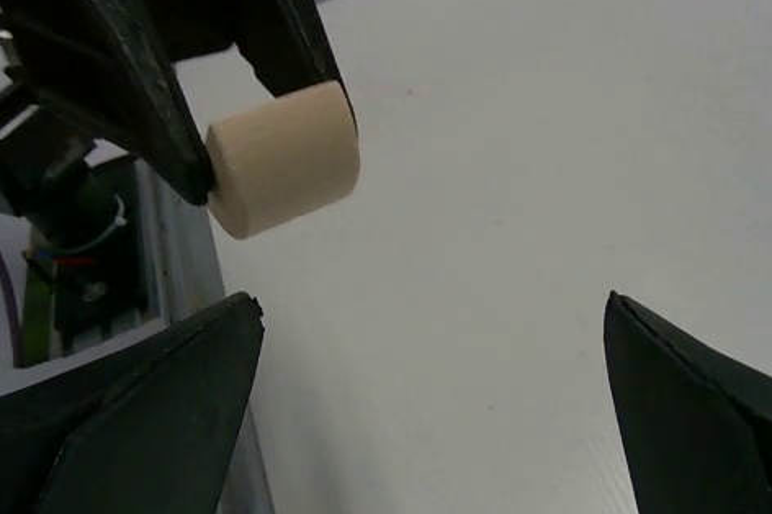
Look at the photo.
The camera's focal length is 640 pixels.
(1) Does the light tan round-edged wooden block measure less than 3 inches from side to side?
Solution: Yes
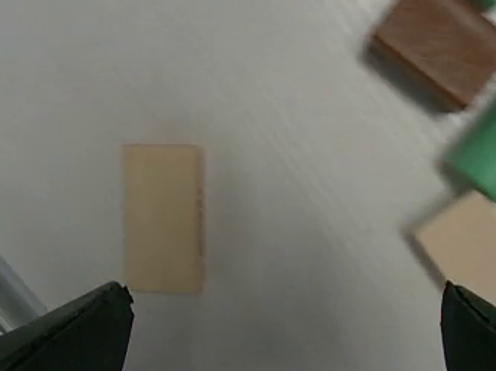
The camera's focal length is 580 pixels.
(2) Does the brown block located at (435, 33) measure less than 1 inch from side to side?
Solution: No
